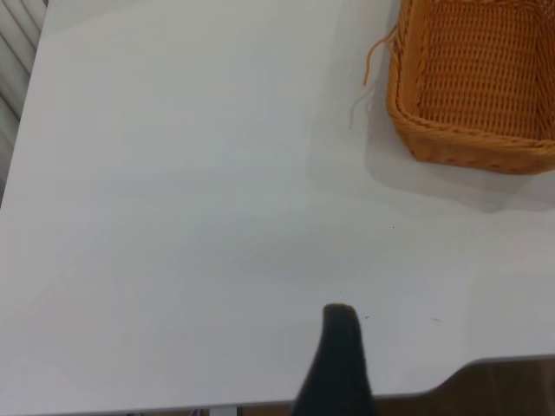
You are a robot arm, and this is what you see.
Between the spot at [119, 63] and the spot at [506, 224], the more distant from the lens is the spot at [119, 63].
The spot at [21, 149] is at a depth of 57 cm.
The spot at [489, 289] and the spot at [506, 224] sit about 7 cm from each other.
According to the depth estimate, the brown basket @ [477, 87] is 57 cm from the camera.
